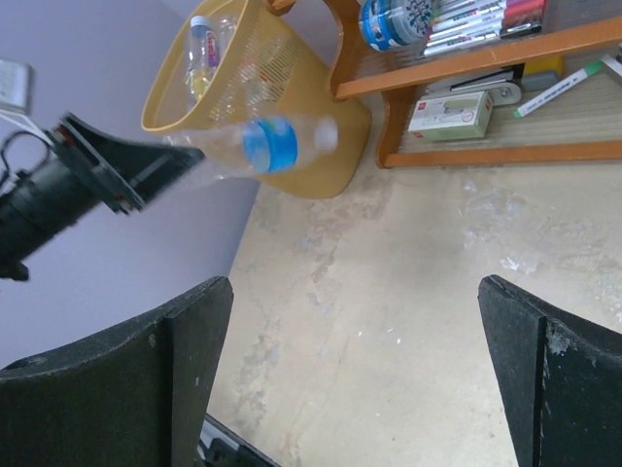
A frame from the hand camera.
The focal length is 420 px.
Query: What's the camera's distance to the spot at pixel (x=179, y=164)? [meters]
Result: 0.426m.
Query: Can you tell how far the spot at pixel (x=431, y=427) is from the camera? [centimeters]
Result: 49.0cm.
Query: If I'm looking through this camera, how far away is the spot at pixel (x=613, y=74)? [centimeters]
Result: 43.6cm.
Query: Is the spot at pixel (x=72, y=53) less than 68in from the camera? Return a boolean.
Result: True
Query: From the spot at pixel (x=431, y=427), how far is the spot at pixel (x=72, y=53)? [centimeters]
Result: 82.2cm.
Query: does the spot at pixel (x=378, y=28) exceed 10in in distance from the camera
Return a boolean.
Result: True
